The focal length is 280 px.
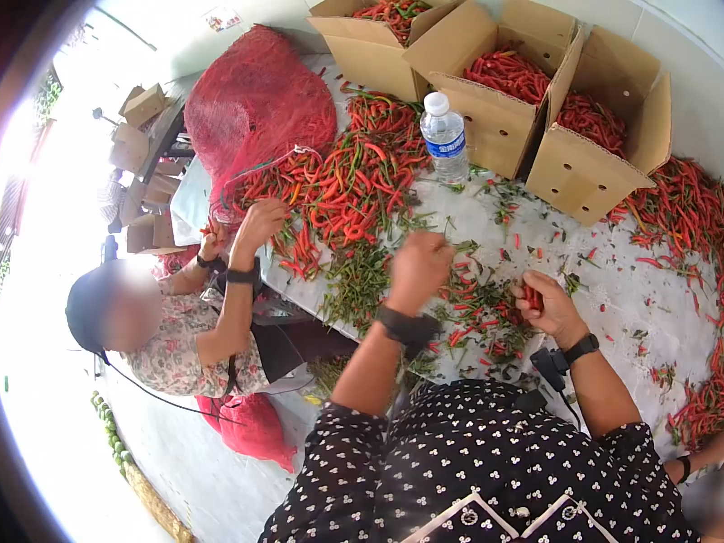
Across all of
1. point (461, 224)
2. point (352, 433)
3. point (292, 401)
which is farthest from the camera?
point (292, 401)

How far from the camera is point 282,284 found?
586 mm

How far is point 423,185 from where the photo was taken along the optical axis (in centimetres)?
51.3

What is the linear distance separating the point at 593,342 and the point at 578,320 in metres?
0.042

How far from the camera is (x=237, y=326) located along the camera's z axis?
0.536 meters

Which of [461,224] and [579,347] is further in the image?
[461,224]

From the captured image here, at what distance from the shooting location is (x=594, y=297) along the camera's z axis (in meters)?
0.369

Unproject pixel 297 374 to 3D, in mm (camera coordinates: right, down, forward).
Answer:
(-319, 480, 1238)

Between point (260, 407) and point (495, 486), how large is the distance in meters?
1.359

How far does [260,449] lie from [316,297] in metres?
1.109

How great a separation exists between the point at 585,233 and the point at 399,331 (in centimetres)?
39.6

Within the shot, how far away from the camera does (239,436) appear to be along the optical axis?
43.95 inches

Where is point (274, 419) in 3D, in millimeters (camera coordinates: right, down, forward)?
(-473, 729, 1225)

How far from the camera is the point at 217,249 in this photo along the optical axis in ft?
2.136

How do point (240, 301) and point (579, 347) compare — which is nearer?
point (579, 347)

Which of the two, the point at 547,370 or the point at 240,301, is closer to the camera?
the point at 547,370

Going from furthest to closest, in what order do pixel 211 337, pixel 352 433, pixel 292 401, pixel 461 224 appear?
pixel 292 401, pixel 211 337, pixel 461 224, pixel 352 433

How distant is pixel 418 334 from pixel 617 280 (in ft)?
1.317

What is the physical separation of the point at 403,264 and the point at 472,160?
0.873 feet

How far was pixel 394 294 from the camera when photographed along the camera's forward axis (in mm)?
375

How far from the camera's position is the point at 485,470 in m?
0.164

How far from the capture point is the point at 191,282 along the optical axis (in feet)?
2.507

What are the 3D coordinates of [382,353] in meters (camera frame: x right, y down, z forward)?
(0.026, 0.108, 0.358)
